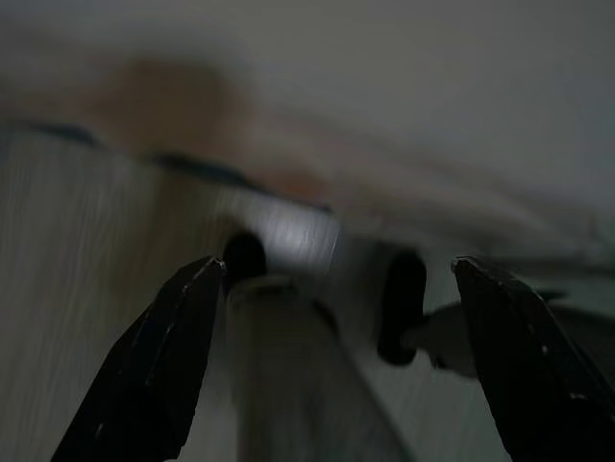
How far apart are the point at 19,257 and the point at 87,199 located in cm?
12.3

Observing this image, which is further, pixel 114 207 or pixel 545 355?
pixel 114 207

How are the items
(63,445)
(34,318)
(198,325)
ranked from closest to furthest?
(63,445) < (198,325) < (34,318)

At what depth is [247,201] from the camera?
0.597 metres

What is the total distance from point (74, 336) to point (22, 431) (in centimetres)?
14.7

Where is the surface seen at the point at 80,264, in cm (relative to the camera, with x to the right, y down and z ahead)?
(-33.2, 5.1, 56.3)

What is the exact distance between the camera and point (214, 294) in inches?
4.30

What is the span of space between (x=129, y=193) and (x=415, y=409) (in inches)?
22.15

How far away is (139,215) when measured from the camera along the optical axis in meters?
0.566

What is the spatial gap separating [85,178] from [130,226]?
92 millimetres

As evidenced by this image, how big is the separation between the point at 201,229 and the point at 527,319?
54.5cm

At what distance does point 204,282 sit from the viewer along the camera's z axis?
0.097 meters

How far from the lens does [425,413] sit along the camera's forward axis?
643 mm

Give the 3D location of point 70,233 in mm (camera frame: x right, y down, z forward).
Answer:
(-344, 6, 560)

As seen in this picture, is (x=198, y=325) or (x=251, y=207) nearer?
(x=198, y=325)

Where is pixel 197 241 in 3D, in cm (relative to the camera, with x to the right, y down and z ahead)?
(-16.8, 1.8, 58.2)

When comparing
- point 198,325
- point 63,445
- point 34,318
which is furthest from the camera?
point 34,318

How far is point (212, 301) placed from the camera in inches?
4.20

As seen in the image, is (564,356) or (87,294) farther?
(87,294)

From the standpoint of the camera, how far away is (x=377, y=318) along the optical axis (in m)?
0.634

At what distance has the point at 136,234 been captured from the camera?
57.1cm

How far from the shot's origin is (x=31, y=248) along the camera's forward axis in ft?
1.815

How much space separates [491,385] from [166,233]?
21.50 inches
